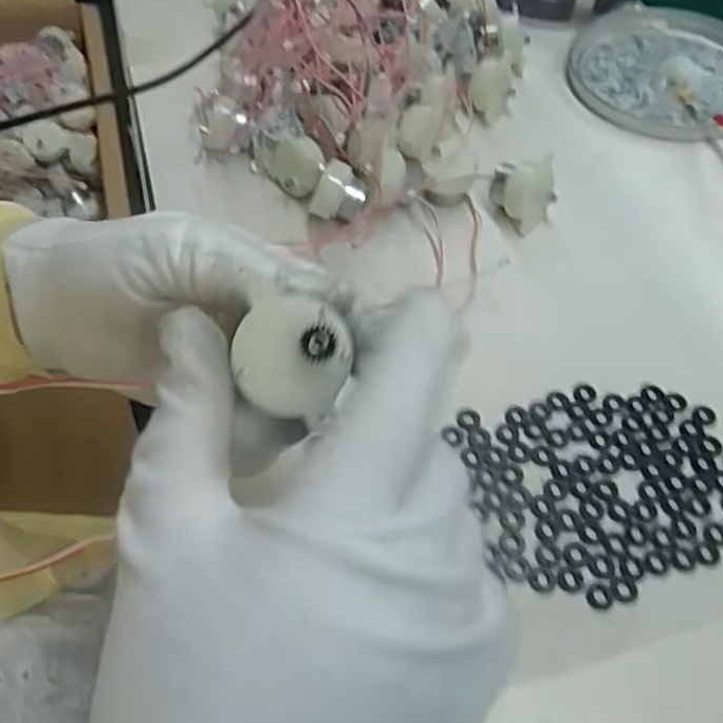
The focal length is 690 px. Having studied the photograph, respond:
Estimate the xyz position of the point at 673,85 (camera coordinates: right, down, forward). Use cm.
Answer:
(20.6, -18.6, 45.0)

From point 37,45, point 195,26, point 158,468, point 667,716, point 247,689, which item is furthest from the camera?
point 37,45

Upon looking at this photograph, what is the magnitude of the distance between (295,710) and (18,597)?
0.583 feet

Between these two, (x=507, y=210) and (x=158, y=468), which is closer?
(x=158, y=468)

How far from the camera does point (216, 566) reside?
15.4 cm

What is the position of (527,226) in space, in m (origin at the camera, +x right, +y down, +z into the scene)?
(0.091, -0.077, 0.378)

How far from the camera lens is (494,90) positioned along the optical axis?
0.43 meters

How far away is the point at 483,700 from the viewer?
18.0 cm

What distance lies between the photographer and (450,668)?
16.5 centimetres

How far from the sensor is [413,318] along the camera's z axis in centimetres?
18.1

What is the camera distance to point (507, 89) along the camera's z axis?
42.9cm

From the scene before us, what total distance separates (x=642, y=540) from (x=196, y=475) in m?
0.20

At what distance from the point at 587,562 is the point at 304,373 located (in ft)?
0.54

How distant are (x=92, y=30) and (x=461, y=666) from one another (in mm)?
701

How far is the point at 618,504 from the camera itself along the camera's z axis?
11.68 inches

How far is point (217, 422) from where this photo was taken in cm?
17.7

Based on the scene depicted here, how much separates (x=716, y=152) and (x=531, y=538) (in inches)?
11.06

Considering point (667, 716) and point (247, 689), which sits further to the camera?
point (667, 716)

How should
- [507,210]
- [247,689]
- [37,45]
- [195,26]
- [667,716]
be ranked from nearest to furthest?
[247,689] < [667,716] < [507,210] < [195,26] < [37,45]

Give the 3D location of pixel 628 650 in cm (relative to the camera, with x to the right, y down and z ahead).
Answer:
(9.8, 10.5, 26.6)

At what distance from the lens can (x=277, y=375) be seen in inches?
7.21

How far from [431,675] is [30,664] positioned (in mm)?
180
